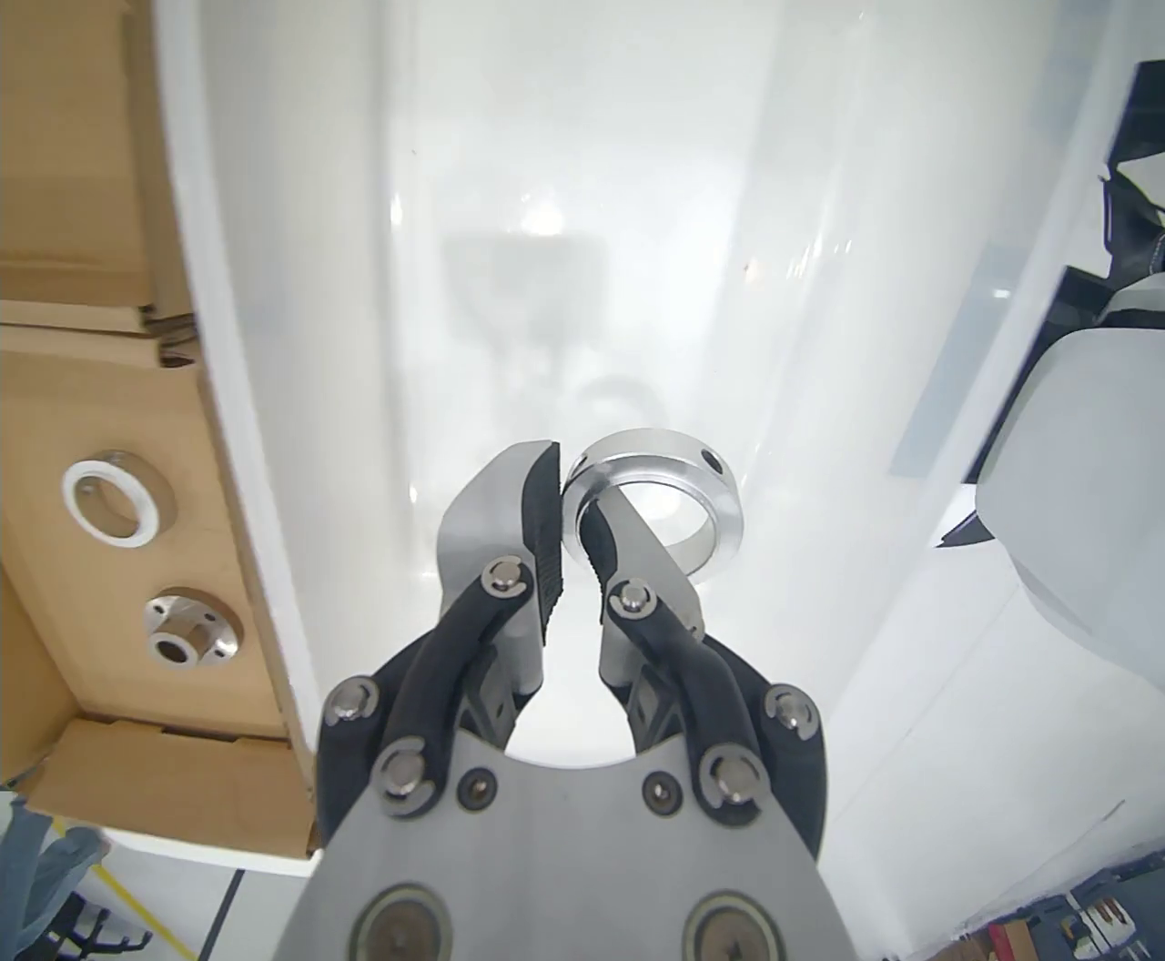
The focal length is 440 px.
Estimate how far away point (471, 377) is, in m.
0.193
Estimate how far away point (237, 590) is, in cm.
24.1
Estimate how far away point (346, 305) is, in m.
0.177
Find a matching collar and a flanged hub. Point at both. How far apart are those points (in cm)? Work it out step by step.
Matching collar: at (112, 494), depth: about 21.2 cm
Flanged hub: at (185, 633), depth: about 23.2 cm
Offset across the image: about 8.1 cm
Depth offset = 23.2 - 21.2 = 2.0 cm
Distance = sqrt(offset across the image^2 + depth offset^2) = sqrt(8.1^2 + 2.0^2) = 8.3 cm
